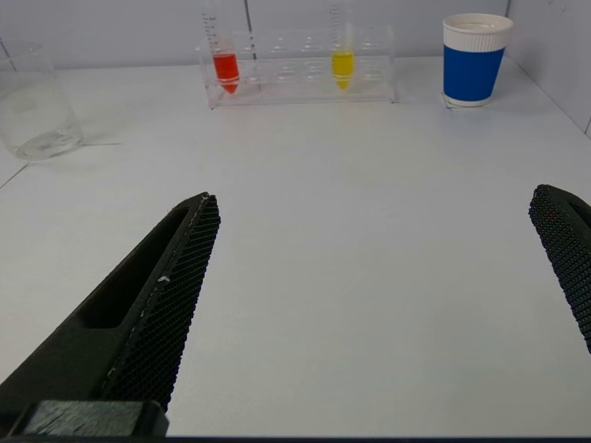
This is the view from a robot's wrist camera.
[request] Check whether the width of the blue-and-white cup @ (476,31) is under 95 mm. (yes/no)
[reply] Yes.
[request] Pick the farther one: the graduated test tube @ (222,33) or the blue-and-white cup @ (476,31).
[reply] The graduated test tube.
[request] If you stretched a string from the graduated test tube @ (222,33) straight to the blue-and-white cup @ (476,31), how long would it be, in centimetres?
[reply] 32.6 cm.
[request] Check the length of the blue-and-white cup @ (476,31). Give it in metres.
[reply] 0.108 m.
